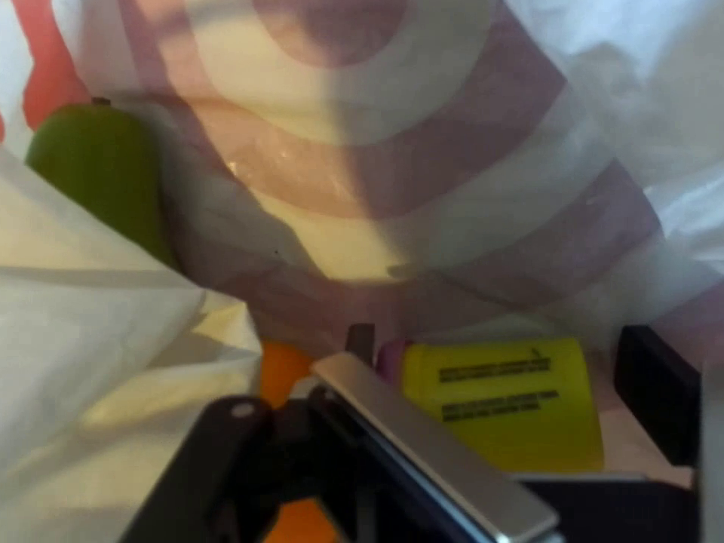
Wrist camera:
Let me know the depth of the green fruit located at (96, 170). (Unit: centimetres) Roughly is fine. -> about 17 centimeters
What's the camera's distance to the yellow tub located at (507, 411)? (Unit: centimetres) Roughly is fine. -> about 14 centimeters
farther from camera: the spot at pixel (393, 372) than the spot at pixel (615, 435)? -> no
